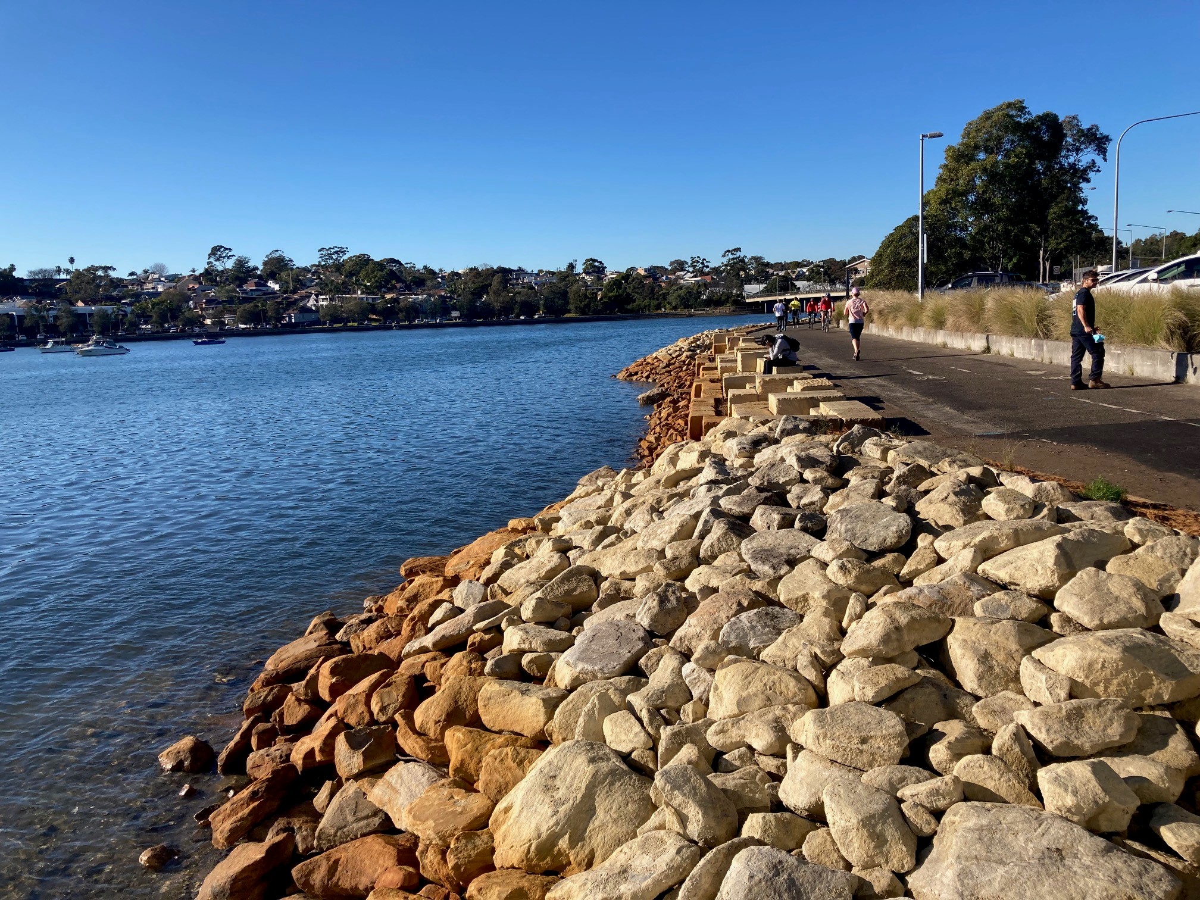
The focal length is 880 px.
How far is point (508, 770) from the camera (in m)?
4.574
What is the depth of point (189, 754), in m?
6.059
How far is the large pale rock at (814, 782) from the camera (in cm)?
361.5
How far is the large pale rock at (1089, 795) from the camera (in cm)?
313.9
